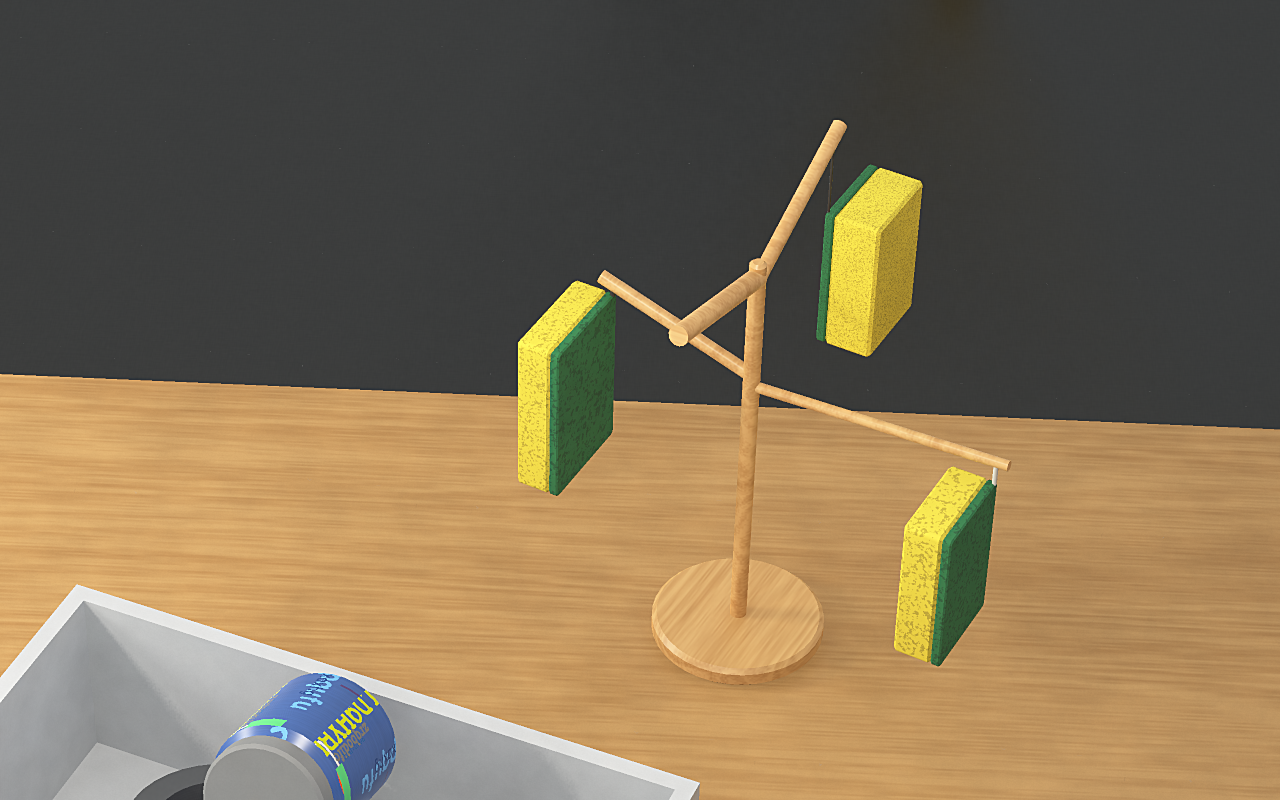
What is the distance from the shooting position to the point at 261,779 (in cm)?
200.8

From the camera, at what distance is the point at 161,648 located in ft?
7.098

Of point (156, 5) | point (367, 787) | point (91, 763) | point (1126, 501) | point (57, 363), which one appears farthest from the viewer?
point (156, 5)

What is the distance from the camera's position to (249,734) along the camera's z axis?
2.021m

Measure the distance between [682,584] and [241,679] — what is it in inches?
13.03

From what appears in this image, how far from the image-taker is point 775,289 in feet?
13.514

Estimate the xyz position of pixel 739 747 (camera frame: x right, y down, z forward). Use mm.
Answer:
(61, 214, 2255)

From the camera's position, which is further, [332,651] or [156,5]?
[156,5]

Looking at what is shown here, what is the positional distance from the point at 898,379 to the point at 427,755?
1931mm

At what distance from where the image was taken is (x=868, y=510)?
243.2 cm

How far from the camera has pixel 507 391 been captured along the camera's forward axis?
3965 millimetres

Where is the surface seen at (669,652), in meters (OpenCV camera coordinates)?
(0.019, 0.159, 2.307)

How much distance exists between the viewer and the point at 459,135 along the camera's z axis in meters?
4.336

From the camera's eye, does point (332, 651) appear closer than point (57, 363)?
Yes

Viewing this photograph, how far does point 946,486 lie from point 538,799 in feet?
0.993

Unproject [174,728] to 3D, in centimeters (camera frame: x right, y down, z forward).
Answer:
(-28.0, 19.7, 220.2)

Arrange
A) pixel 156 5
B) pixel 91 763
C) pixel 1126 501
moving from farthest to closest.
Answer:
pixel 156 5
pixel 1126 501
pixel 91 763

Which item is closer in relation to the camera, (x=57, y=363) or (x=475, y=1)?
(x=57, y=363)

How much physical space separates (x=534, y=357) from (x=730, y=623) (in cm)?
24.5

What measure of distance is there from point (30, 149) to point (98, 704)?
7.096 feet

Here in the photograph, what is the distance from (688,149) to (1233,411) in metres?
0.751

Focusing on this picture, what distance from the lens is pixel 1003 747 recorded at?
2261 millimetres

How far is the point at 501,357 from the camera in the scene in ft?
13.159
